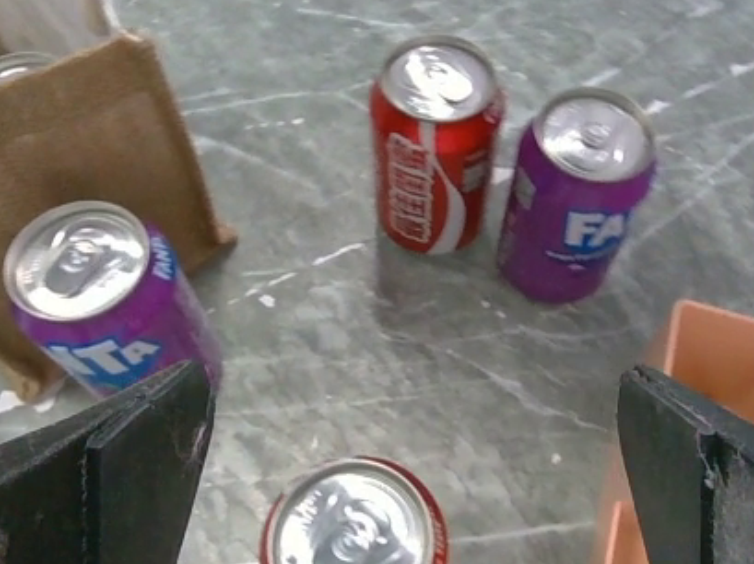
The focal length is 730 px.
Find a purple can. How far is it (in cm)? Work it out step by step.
Pixel: (585, 170)
Endpoints: (513, 183), (632, 208)
Size in the image = √((632 − 513)² + (208 − 183)²) = 122 px
Physical size ≈ 5.5 cm
Distance = focal length × physical size / size in the image = 730 × 5.5 / 122 = 32.9 cm
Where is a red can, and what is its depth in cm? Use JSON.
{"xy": [437, 100], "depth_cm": 32.7}
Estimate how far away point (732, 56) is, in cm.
50.8
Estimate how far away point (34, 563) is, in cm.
8.1
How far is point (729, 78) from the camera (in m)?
0.50
